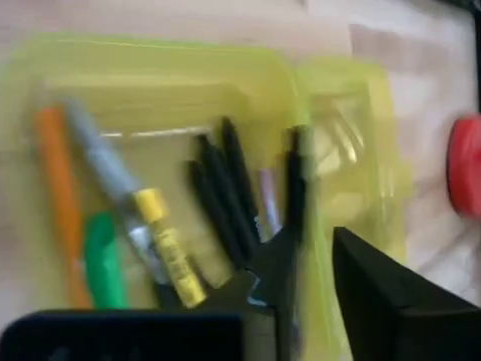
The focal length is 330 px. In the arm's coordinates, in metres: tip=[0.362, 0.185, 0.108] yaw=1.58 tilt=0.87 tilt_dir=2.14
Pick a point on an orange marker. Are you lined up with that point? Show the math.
Orange marker: pixel (57, 196)
Going straight down, the gripper lands at: (181, 228)
Gap right in the picture: about -0.058 m
Gap up in the picture: about 0.016 m
Picture right, in the arm's axes = (cos(yaw), sin(yaw)) = (cos(1.58), sin(1.58)) = (-0.009, 1.000)
Picture up, in the arm's axes = (-sin(yaw), cos(yaw)) = (-1.000, -0.009)
Move = gap right * picture right + gap up * picture up = -0.058 * (-0.009, 1.000) + 0.016 * (-1.000, -0.009) = (-0.015, -0.058) m
Target = tip + move = (0.362, 0.185) + (-0.015, -0.058) = (0.347, 0.127) m
Distance to move = sqrt((-0.015)^2 + (-0.058)^2) = 0.060 m
Lined up (within 0.02 m)? 0.060 >= 0.02, so no
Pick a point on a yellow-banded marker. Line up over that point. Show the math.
Yellow-banded marker: pixel (162, 241)
Going straight down, the gripper lands at: (181, 228)
Gap right in the picture: about -0.018 m
Gap up in the picture: about -0.005 m
Picture right, in the arm's axes = (cos(yaw), sin(yaw)) = (cos(1.58), sin(1.58)) = (-0.009, 1.000)
Picture up, in the arm's axes = (-sin(yaw), cos(yaw)) = (-1.000, -0.009)
Move = gap right * picture right + gap up * picture up = -0.018 * (-0.009, 1.000) + (-0.005) * (-1.000, -0.009) = (0.005, -0.018) m
Target = tip + move = (0.362, 0.185) + (0.005, -0.018) = (0.367, 0.167) m
Distance to move = sqrt(0.005^2 + (-0.018)^2) = 0.019 m
Lined up before moving (within 0.02 m)? 0.019 < 0.02, so yes
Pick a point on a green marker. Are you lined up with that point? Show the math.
Green marker: pixel (102, 266)
Going straight down, the gripper lands at: (181, 228)
Gap right in the picture: about -0.040 m
Gap up in the picture: about -0.016 m
Picture right, in the arm's axes = (cos(yaw), sin(yaw)) = (cos(1.58), sin(1.58)) = (-0.009, 1.000)
Picture up, in the arm's axes = (-sin(yaw), cos(yaw)) = (-1.000, -0.009)
Move = gap right * picture right + gap up * picture up = -0.040 * (-0.009, 1.000) + (-0.016) * (-1.000, -0.009) = (0.016, -0.040) m
Target = tip + move = (0.362, 0.185) + (0.016, -0.040) = (0.378, 0.145) m
Distance to move = sqrt(0.016^2 + (-0.040)^2) = 0.043 m
Lined up (within 0.02 m)? 0.043 >= 0.02, so no
